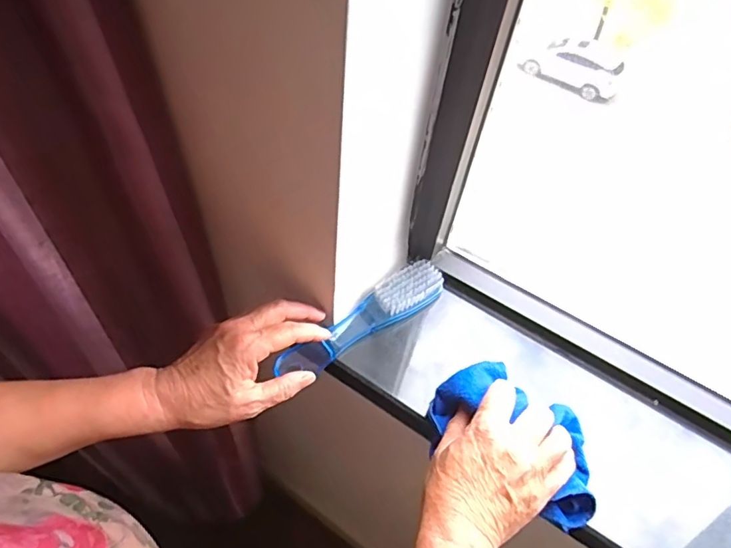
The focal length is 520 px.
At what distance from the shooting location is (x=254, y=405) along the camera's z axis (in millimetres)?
418

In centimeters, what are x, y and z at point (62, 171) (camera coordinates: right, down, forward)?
(-30.7, -10.3, 52.7)

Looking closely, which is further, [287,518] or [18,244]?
[287,518]

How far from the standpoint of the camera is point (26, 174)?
51.2 cm

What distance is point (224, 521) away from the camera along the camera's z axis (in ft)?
3.74

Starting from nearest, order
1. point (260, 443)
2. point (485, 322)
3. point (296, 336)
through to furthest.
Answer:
point (296, 336) < point (260, 443) < point (485, 322)

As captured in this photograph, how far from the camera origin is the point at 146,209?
60.6cm

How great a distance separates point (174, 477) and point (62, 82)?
930mm

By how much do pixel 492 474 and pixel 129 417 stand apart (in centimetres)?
27.0

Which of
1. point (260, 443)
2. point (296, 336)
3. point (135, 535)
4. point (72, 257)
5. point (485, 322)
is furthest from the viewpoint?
point (485, 322)

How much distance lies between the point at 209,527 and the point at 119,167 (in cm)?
88.0

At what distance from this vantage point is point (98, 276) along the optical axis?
639mm

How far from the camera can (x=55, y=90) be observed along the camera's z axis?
442mm

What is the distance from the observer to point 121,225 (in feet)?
2.00

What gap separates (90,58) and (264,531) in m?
1.04

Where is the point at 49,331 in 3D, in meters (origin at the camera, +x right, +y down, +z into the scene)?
(-0.301, 0.055, 0.501)

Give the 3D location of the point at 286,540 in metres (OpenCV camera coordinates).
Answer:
(-0.171, 0.579, 1.150)

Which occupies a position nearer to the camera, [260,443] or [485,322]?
[260,443]

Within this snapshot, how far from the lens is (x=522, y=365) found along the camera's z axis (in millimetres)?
1079

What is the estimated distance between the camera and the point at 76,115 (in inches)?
18.76

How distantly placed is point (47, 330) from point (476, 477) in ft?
1.35

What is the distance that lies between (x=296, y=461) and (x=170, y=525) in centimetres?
41.9

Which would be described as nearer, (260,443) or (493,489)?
(493,489)
